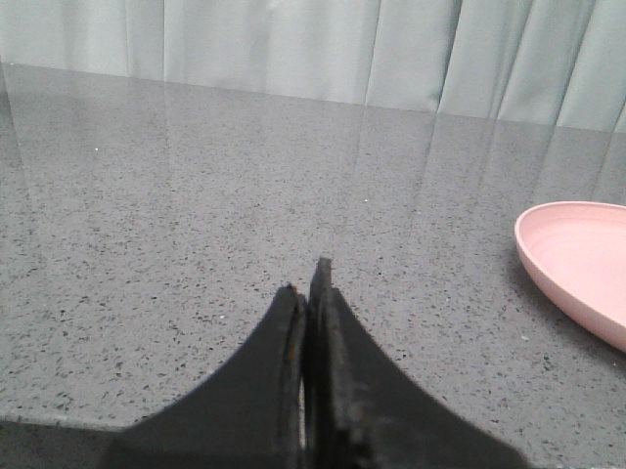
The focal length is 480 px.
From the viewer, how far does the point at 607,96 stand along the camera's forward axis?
29.64 inches

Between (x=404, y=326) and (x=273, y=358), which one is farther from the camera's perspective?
(x=404, y=326)

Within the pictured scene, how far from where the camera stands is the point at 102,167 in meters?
0.415

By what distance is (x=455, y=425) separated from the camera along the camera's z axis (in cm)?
6.4

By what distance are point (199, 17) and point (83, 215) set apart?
49.1cm

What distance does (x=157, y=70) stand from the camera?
0.760m

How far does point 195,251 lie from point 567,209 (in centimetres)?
27.7

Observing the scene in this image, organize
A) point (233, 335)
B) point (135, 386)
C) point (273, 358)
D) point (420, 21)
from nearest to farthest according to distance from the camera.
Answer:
point (273, 358)
point (135, 386)
point (233, 335)
point (420, 21)

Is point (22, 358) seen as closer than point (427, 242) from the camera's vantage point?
Yes

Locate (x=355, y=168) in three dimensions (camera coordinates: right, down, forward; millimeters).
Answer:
(42, -45, 482)

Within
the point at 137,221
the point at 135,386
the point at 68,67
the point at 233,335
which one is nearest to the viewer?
the point at 135,386

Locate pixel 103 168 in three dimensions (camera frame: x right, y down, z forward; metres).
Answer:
(-0.180, -0.038, 0.413)

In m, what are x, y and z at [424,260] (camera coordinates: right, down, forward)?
(0.075, 0.032, 0.322)

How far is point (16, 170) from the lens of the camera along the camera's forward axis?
390 millimetres

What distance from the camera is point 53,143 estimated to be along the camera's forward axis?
1.504ft

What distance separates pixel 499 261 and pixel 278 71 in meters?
0.530

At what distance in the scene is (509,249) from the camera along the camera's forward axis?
1.139 feet

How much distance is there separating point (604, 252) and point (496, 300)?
121 mm

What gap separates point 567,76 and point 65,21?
2.558ft

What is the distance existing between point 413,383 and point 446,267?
250 mm

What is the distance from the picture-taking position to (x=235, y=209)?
364 millimetres

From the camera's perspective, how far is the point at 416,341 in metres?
0.244

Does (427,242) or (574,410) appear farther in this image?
(427,242)
